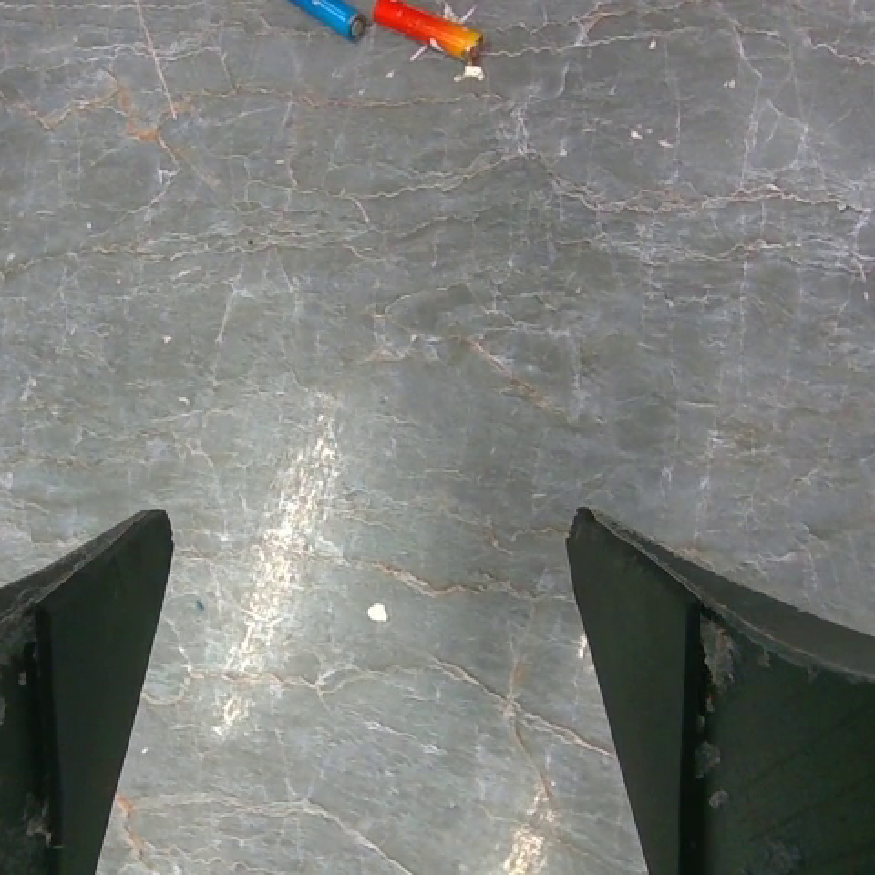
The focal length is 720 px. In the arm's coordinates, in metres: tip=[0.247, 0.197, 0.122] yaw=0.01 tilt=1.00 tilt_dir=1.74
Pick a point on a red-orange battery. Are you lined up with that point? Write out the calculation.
Red-orange battery: pixel (458, 41)
Where the gripper would land, going straight down: (442, 518)
Gap right in the picture ≈ 0.012 m
Gap up in the picture ≈ 0.172 m
Picture right, in the arm's axes = (cos(yaw), sin(yaw)) = (cos(0.01), sin(0.01)) = (1.000, 0.010)
Picture up, in the arm's axes = (-sin(yaw), cos(yaw)) = (-0.010, 1.000)
Move = gap right × picture right + gap up × picture up = 0.012 × (1.000, 0.010) + 0.172 × (-0.010, 1.000) = (0.010, 0.172) m
Goal = tip + move = (0.247, 0.197) + (0.010, 0.172) = (0.257, 0.369) m
Distance to move = √(0.010² + 0.172²) = 0.172 m
Lined up (within 0.02 m)? 0.172 ≥ 0.02, so no
